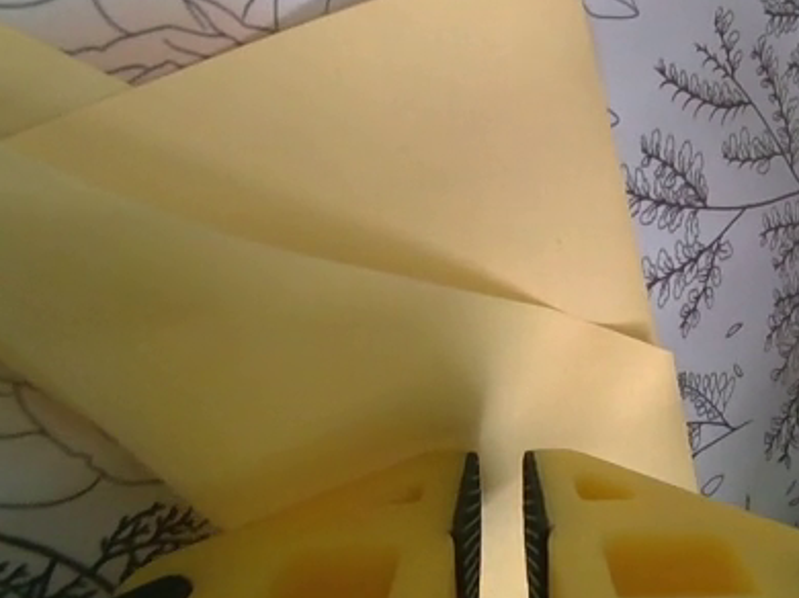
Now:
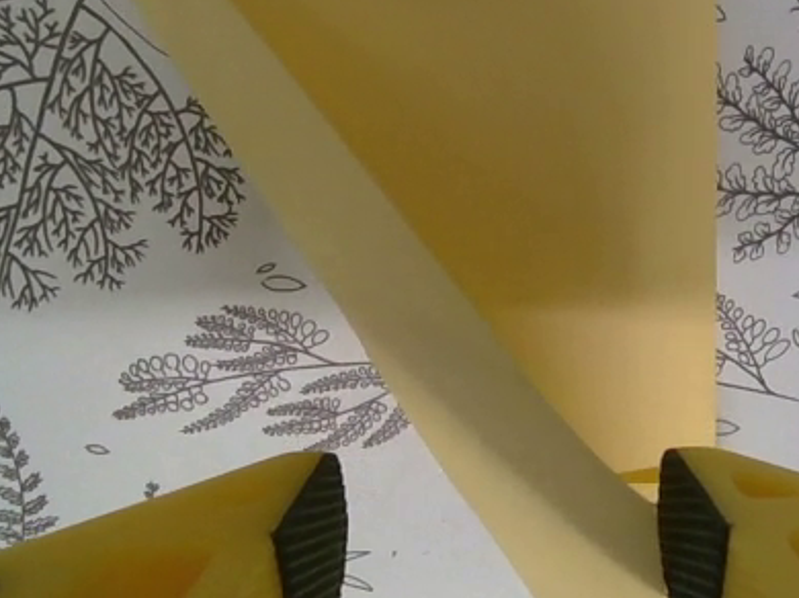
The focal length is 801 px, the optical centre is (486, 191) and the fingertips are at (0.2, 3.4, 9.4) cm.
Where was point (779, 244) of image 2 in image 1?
[707, 301]
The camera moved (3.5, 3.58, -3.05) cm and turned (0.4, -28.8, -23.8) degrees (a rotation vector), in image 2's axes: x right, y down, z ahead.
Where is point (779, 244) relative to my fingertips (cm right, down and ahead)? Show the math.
In image 1: (707, 301)
Lens distortion: small
Without the rotation = (707, 301) rotated by (-0.4, 28.8, 23.8) degrees = (1151, 548)
Parallax in x = 1151 - 779 = 372 px
Pixels from centre = 1151 - 486 = 665 px
Depth = (focal length * move right - pixels from centre * move ahead) / parallax = (801 * 3.5 - 665 * (-3.05)) / 372 = (2803.5 - (-2028.25)) / 372 = 4831.75 / 372 = 13.0 cm
Right of the camera = (x - centre x) * depth / focal length = (779 - 486) * 13.0 / 801 = 4.8 cm
Down from the camera = (y - centre y) * depth / focal length = (244 - 191) * 13.0 / 801 = 0.9 cm
From the fingertips = (right, down, depth) - fingertips = (4.8, 0.9, 13.0) - (0.2, 3.4, 9.4) = (4.6, -2.5, 3.6) cm
Would closing now pinch that exact spot? no
